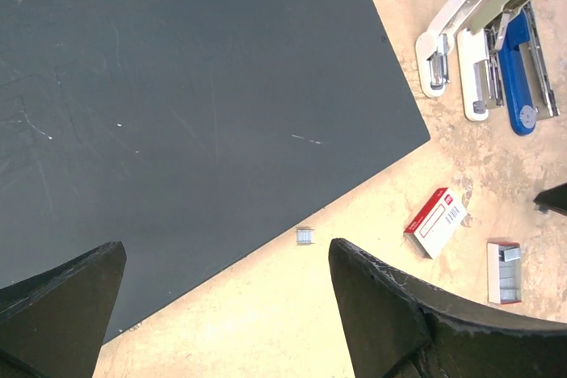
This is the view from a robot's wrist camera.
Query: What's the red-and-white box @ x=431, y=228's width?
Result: Approx. 42mm.
